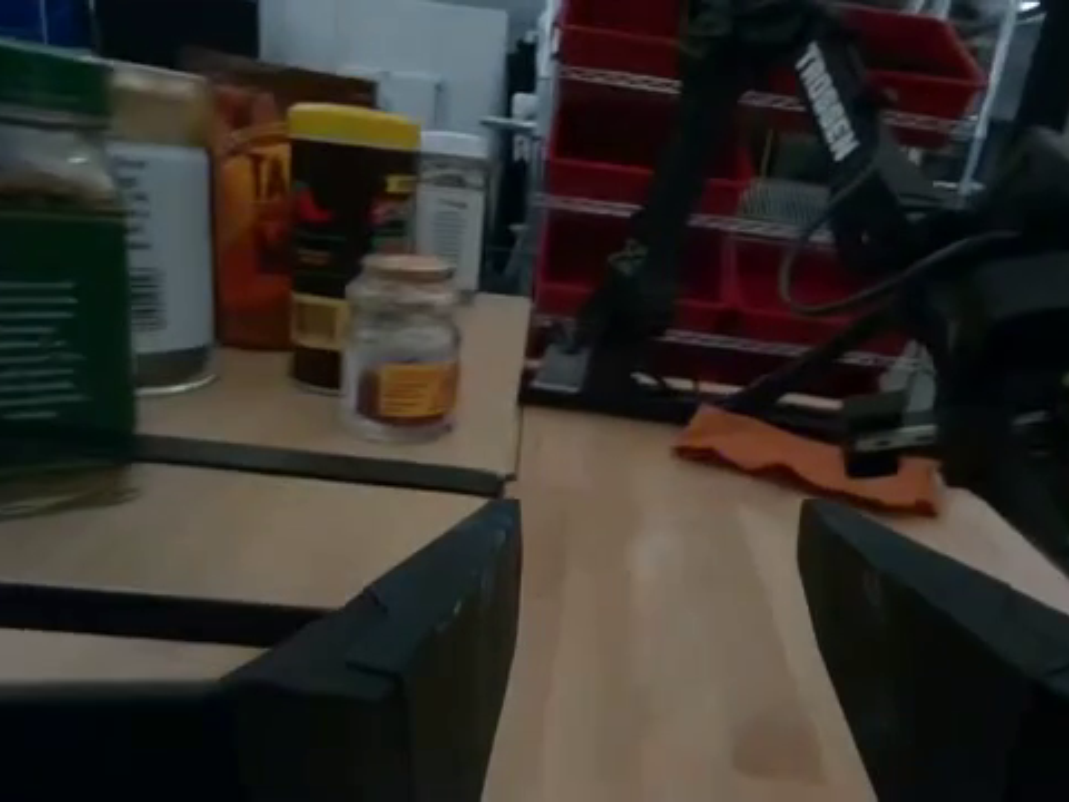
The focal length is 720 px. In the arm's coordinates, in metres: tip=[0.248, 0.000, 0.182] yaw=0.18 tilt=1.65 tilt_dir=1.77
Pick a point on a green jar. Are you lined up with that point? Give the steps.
Green jar: at (5, 246)
Spot straight below the gripper: below the image
Offset right in the image ~ -0.147 m
Offset up in the image ~ 0.061 m
Image right, in the arm's axes = (cos(yaw), sin(yaw)) = (cos(0.18), sin(0.18)) = (0.984, 0.179)
Image up, in the arm's axes = (-sin(yaw), cos(yaw)) = (-0.179, 0.984)
Move = offset right * image right + offset up * image up = -0.147 * (0.984, 0.179) + 0.061 * (-0.179, 0.984) = (-0.156, 0.034) m
Target = tip + move = (0.248, 0.000) + (-0.156, 0.034) = (0.092, 0.034) m
Distance to move = sqrt((-0.156)**2 + 0.034**2) = 0.160 m
Lined up (within 0.02 m)? 0.160 >= 0.02, so no
